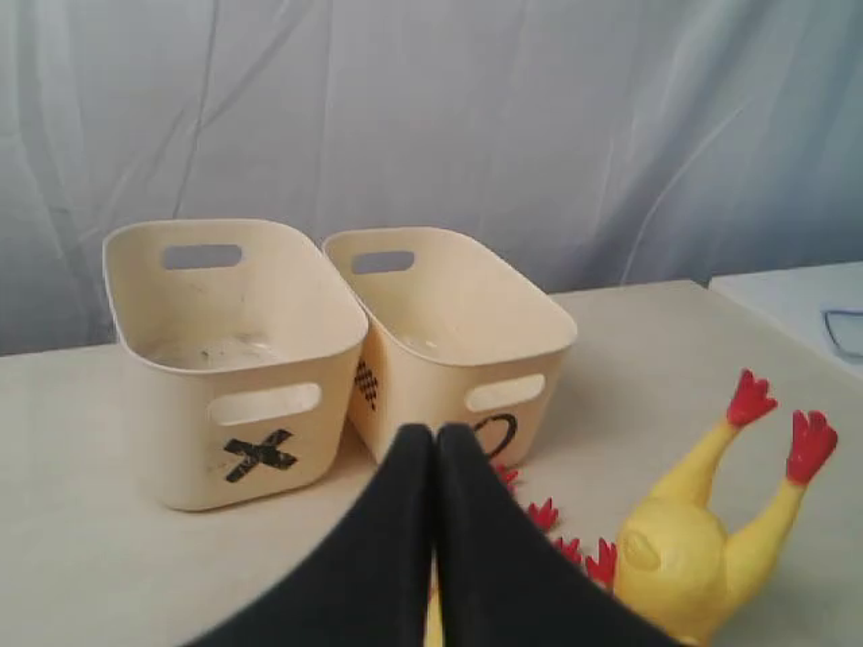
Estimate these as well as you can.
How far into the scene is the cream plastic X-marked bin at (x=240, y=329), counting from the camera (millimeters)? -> about 699 millimeters
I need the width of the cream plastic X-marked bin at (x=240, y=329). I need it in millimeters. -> about 167 millimeters
